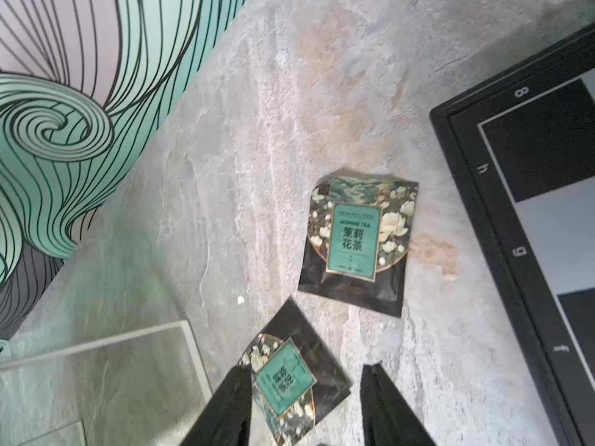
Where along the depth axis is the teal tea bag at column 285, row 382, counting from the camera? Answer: 22.9cm
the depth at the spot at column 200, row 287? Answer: 29.6cm
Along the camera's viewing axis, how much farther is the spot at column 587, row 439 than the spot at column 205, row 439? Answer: 4.9cm
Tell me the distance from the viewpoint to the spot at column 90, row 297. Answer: 42.1cm
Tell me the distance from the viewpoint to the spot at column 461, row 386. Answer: 16.8cm
